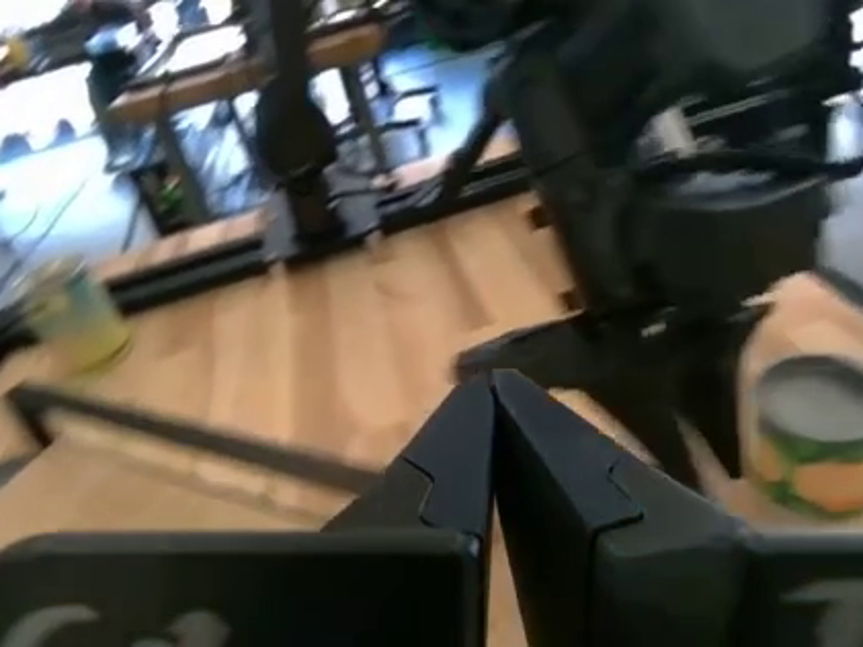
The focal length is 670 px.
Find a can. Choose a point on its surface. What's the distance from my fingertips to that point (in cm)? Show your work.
Where the fingertips would meet: at (486, 401), depth ≈ 11.0 cm
Can: at (70, 310), depth ≈ 58.8 cm
Ahead = object depth - fingertip depth = 58.8 - 11.0 = 47.8 cm
Right of the fingertips ≈ -32.5 cm
Down from the fingertips ≈ 0.3 cm
Distance = √(ahead² + right² + down²) = √(47.8² + (-32.5)² + 0.3²) = 57.8 cm
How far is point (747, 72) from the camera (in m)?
0.21
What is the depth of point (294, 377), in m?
0.54
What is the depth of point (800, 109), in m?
0.74
